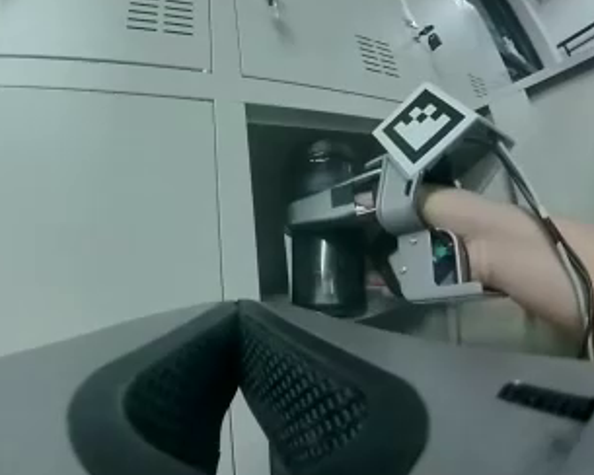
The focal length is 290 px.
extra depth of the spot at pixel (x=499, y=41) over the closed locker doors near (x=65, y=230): 258 cm
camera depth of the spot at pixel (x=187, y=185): 22 cm
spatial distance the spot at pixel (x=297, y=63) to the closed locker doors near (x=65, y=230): 28 cm
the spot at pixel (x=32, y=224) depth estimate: 16 cm
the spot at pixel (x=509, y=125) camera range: 29 cm
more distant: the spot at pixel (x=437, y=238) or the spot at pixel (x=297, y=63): The spot at pixel (x=297, y=63)
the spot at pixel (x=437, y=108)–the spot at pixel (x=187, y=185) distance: 21 cm
